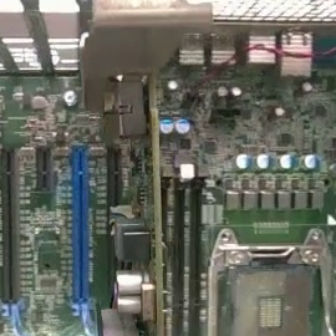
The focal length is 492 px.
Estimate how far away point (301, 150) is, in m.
0.29
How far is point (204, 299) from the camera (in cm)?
29.6
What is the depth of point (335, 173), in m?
0.29
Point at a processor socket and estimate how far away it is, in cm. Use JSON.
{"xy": [266, 318], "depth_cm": 29.8}
